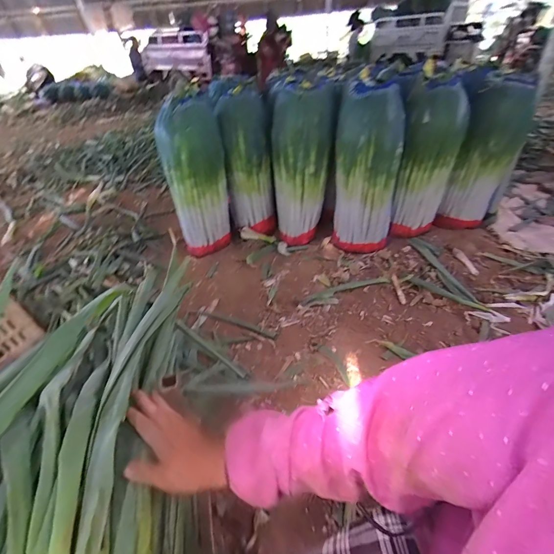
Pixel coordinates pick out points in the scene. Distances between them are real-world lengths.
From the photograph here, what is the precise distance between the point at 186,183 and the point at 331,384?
1.030m

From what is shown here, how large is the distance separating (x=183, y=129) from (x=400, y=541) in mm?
1357

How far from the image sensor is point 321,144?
4.648ft

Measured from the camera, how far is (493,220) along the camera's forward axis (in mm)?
1641

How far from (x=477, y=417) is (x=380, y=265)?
1.292 meters

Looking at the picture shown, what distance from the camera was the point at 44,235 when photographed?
1854 millimetres

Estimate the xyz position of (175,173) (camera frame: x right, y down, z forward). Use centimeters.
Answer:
(-44.0, -44.6, 134.7)

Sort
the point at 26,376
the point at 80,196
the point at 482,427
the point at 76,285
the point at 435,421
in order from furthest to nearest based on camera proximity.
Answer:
1. the point at 80,196
2. the point at 76,285
3. the point at 26,376
4. the point at 435,421
5. the point at 482,427

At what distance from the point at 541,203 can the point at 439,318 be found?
1.229 metres

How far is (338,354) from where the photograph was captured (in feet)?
3.584

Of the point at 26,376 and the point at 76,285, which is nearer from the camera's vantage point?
the point at 26,376

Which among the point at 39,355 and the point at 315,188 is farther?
the point at 315,188

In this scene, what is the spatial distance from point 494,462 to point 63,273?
169.9cm

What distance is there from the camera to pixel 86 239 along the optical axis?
69.91 inches

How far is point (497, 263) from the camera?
55.04 inches

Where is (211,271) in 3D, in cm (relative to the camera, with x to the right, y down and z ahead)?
(-31.2, -2.5, 148.6)

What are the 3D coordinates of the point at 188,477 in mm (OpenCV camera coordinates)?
(-119, 270, 417)

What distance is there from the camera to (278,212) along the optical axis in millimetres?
1587

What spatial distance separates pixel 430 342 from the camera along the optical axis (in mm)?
1124

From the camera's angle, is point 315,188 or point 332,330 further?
point 315,188

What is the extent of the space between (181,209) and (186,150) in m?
0.290

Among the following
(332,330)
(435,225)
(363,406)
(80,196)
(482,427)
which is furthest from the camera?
(80,196)

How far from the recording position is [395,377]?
1.045 ft
